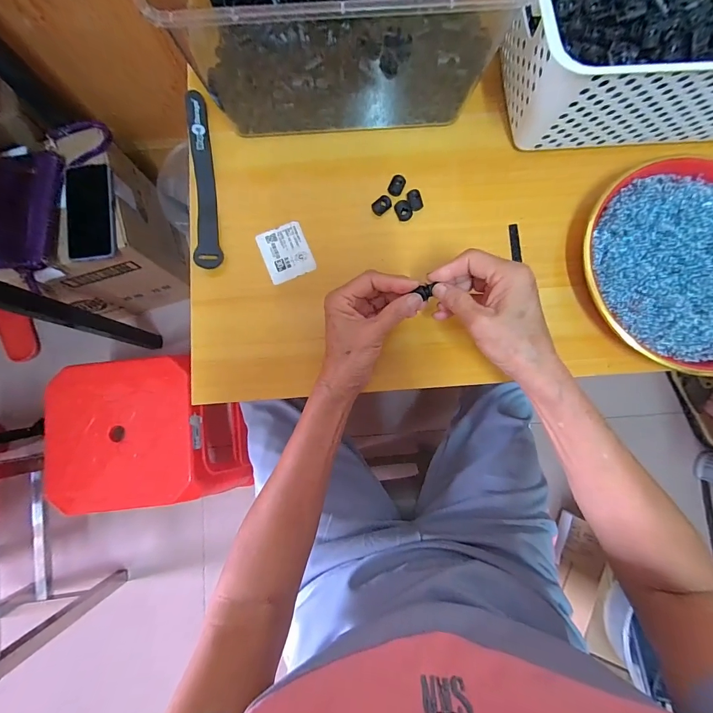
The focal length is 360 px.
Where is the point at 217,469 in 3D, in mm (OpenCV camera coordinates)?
(-251, 205, 652)

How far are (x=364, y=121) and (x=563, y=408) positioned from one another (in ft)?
1.16

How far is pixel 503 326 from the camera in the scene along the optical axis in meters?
0.27

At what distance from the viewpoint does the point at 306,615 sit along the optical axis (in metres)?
0.37

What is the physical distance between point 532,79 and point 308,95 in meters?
0.21

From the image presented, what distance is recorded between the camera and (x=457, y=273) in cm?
29.9

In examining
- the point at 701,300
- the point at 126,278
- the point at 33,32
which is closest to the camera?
the point at 701,300

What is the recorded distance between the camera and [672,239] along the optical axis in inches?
14.13

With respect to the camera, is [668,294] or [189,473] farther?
[189,473]

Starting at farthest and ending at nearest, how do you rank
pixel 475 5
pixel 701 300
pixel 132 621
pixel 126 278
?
pixel 132 621 > pixel 126 278 > pixel 701 300 > pixel 475 5

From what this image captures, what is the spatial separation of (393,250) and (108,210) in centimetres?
53.1

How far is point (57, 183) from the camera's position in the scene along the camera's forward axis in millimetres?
623

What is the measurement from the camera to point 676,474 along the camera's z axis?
0.84 metres

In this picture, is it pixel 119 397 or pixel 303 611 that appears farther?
pixel 119 397

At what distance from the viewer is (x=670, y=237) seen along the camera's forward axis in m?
0.36

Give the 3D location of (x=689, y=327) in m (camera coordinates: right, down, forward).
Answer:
(0.325, -0.028, 0.352)

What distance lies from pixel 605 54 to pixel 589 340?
288 millimetres

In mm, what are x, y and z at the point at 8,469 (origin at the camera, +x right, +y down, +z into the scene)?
(-601, 195, 622)

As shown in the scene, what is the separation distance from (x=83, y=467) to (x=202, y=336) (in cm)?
42.8

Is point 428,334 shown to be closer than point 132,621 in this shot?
Yes

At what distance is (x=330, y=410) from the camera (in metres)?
0.32

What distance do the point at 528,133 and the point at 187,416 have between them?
0.61m

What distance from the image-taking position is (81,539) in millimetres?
842
